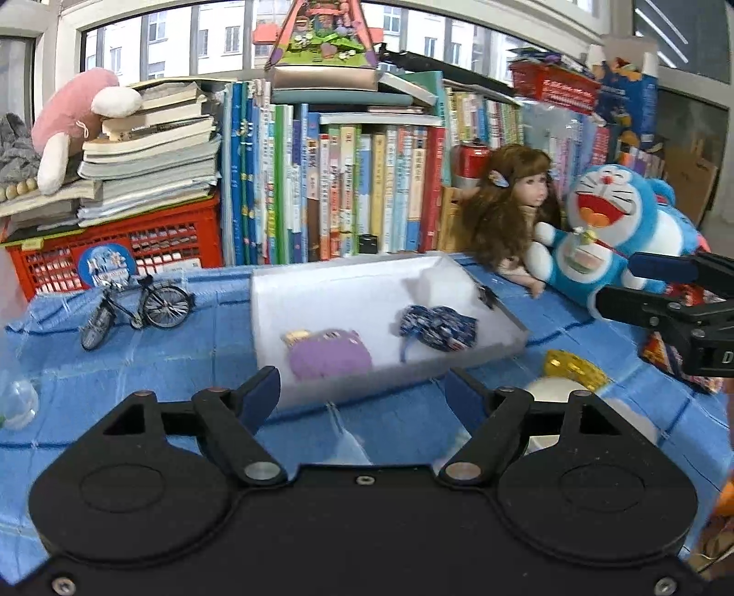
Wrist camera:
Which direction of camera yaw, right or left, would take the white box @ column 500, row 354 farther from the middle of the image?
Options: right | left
left

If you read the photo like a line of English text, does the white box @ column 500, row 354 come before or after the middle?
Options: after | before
after

